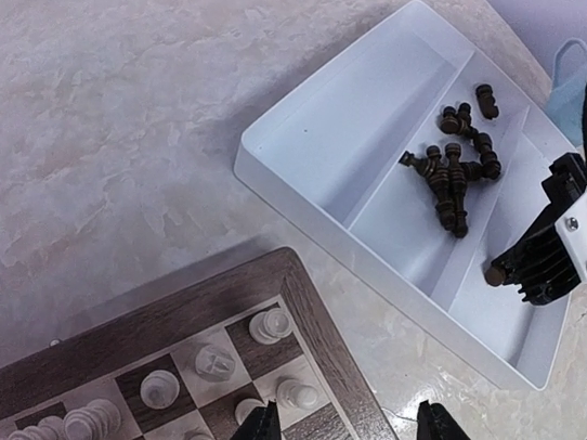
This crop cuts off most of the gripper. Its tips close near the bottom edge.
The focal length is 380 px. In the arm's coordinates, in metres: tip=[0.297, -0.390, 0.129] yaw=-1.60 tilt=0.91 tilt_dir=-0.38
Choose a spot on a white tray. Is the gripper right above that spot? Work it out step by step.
White tray: at (318, 156)
Going straight down, the gripper lands at: (261, 399)
Offset right in the picture ≈ 0.031 m
Offset up in the picture ≈ 0.158 m
Picture right, in the arm's axes = (cos(yaw), sin(yaw)) = (cos(-1.60), sin(-1.60)) = (-0.029, -1.000)
Picture up, in the arm's axes = (-sin(yaw), cos(yaw)) = (1.000, -0.029)
Move = offset right × picture right + offset up × picture up = 0.031 × (-0.029, -1.000) + 0.158 × (1.000, -0.029) = (0.157, -0.036) m
Goal = tip + move = (0.297, -0.390) + (0.157, -0.036) = (0.454, -0.426) m
Length of the move = √(0.157² + (-0.036)²) = 0.161 m
Lined up (within 0.02 m)? 0.161 ≥ 0.02, so no
